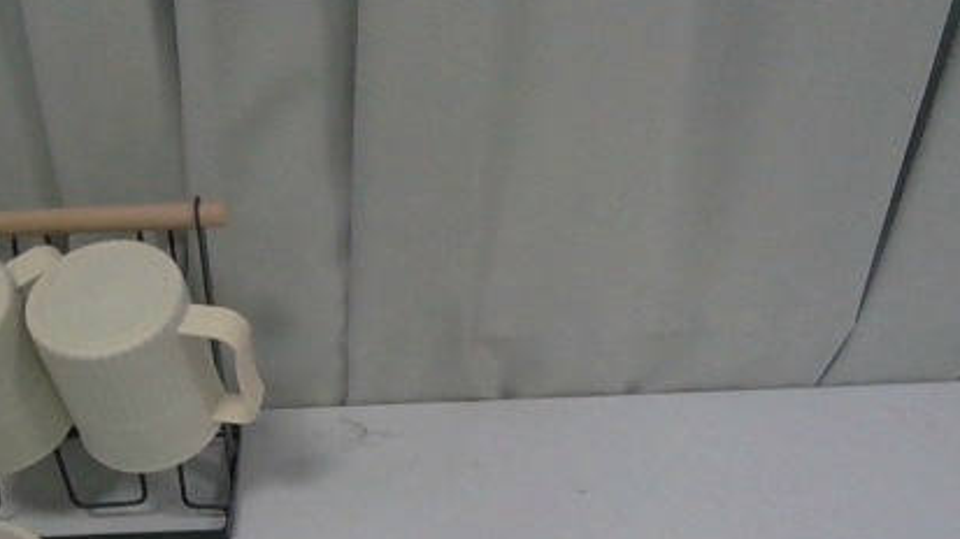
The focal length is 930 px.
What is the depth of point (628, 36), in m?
0.49
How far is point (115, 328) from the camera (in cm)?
41.7
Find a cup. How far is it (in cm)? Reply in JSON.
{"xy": [119, 328], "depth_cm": 41.7}
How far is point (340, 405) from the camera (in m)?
0.64
